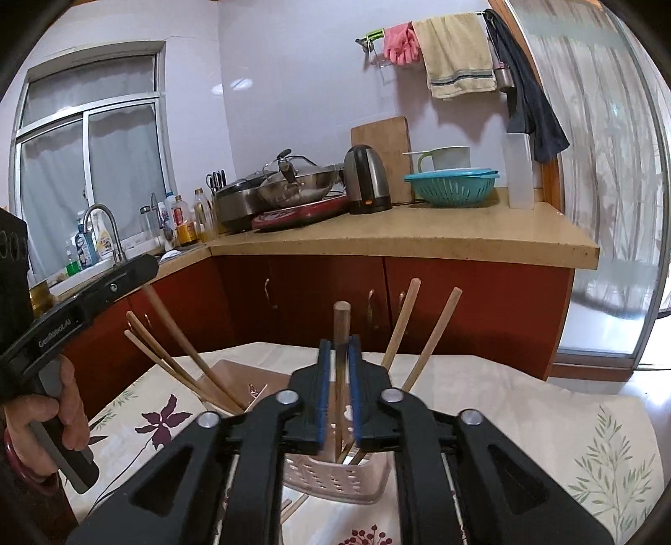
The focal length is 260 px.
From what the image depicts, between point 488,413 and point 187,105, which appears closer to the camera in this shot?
point 488,413

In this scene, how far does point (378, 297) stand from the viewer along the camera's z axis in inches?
21.42

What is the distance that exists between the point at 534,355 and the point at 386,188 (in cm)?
64.7

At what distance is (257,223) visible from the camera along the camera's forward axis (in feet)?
2.812

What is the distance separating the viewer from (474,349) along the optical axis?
1.486ft

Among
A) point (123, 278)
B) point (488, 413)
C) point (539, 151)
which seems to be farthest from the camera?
point (539, 151)

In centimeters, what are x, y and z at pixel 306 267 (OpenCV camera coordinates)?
(-7.7, -3.8, 63.0)

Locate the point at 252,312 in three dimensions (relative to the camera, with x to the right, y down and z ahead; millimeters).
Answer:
(-310, 107, 889)

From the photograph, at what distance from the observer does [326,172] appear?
820 millimetres

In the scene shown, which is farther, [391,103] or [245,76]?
[245,76]

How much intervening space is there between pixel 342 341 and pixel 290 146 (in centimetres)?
130.9

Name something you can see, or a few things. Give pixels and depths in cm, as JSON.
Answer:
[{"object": "dark brown chopstick", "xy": [341, 330], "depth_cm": 11.4}, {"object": "red-fronted kitchen counter", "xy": [419, 234], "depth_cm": 43.9}, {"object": "floral cloth", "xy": [524, 411], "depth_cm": 24.5}, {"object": "kettle", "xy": [367, 180], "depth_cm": 74.3}]

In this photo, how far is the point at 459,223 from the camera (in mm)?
478

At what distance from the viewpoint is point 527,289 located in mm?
346

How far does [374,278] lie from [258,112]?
1.305 metres

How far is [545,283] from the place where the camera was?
12.68 inches

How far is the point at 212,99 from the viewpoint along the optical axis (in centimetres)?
125.1

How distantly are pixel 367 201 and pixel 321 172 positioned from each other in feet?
0.632
